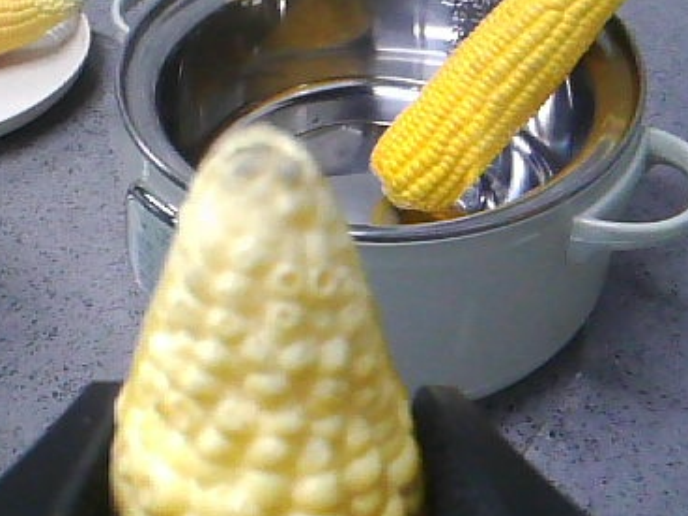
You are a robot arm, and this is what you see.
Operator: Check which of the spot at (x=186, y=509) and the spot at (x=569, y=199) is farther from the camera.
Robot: Of the two, the spot at (x=186, y=509) and the spot at (x=569, y=199), the farther is the spot at (x=569, y=199).
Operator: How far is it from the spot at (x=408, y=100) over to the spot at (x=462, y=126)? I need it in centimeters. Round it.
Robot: The distance from the spot at (x=408, y=100) to the spot at (x=462, y=126) is 11 centimetres.
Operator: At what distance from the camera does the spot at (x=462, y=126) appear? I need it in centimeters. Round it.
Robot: In camera coordinates, the spot at (x=462, y=126) has a depth of 43 centimetres.
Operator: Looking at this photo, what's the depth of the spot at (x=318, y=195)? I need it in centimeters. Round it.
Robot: In camera coordinates, the spot at (x=318, y=195) has a depth of 10 centimetres.
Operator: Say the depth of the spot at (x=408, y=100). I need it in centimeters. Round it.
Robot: In camera coordinates, the spot at (x=408, y=100) has a depth of 53 centimetres.
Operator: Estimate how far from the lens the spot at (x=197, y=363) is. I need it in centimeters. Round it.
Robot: In this image, the depth of the spot at (x=197, y=363) is roughly 9 centimetres.
